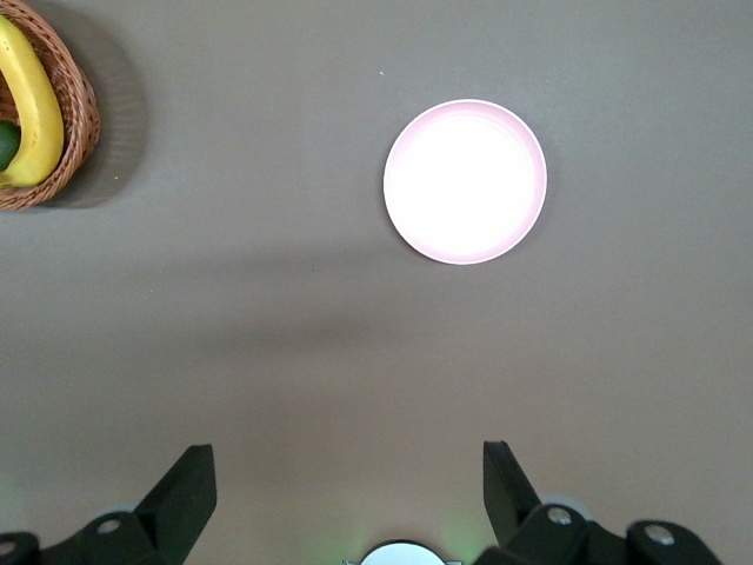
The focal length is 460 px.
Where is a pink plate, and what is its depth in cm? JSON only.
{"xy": [466, 165], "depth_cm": 56.0}
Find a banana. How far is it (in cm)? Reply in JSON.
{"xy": [40, 120], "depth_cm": 53.6}
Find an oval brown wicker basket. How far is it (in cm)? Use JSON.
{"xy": [68, 81], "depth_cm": 51.1}
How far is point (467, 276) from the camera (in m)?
0.598
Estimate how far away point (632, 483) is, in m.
0.648
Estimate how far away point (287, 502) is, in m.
0.692
